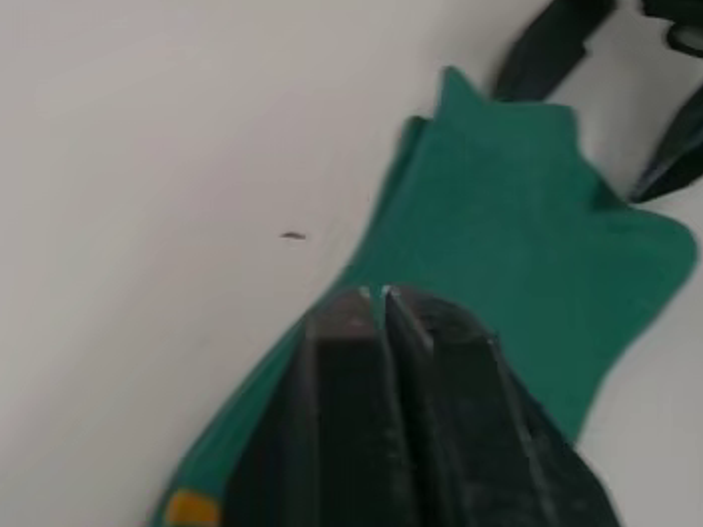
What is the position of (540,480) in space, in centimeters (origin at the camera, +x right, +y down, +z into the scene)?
(1.5, 1.7, 6.3)

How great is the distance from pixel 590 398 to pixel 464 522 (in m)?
0.171

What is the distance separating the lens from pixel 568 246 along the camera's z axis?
246 mm

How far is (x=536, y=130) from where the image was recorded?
0.883 feet

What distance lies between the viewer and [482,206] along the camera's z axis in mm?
245

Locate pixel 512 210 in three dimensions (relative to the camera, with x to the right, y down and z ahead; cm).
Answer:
(5.2, -1.7, 24.7)

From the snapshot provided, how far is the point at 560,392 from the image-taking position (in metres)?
0.217

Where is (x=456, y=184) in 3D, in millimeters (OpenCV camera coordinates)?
(34, -26, 248)

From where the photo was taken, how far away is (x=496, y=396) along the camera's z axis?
0.227ft

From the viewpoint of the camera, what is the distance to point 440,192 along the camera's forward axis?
0.800 ft

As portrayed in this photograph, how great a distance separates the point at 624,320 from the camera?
23.7 centimetres

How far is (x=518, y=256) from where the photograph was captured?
0.234 m

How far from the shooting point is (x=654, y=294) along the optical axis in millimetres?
244

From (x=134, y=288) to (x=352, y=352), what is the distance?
147 millimetres
